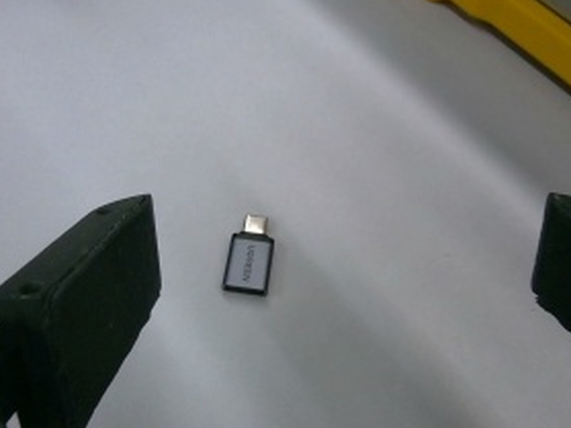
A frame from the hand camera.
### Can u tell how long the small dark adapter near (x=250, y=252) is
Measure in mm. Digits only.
26

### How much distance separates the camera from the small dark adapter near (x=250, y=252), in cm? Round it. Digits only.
15

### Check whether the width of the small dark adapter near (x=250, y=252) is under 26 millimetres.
yes

